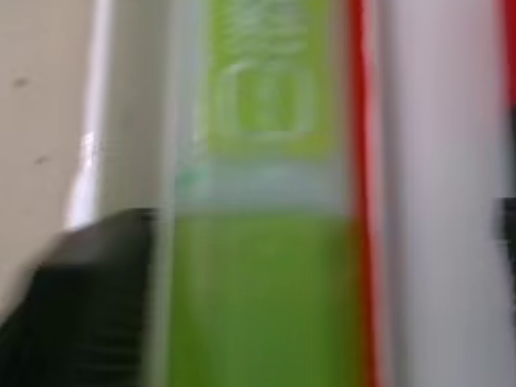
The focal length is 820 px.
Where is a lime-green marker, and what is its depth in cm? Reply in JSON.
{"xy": [263, 263], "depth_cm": 11.1}
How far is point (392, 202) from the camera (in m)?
0.127
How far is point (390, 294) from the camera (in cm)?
12.1
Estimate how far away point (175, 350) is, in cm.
10.6
